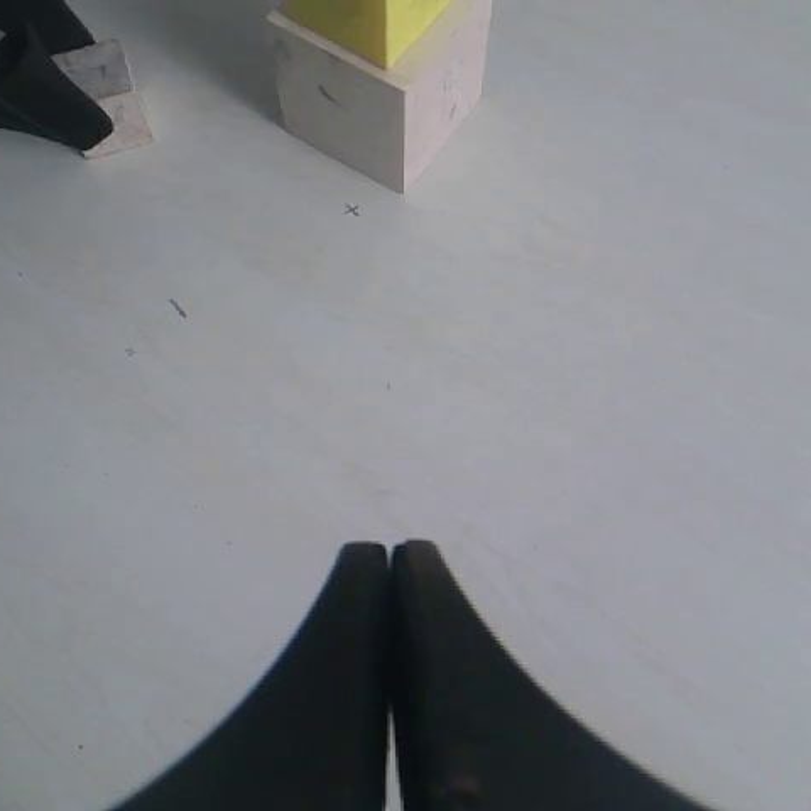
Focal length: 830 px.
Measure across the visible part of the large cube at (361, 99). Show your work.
True span ≈ 10.9 cm
Edges: (283, 105), (480, 91)
Apparent span = √((480 - 283)² + (105 - 91)²) = 197 px
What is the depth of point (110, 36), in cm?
50.7
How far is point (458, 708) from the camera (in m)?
0.07
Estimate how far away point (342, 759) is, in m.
0.07
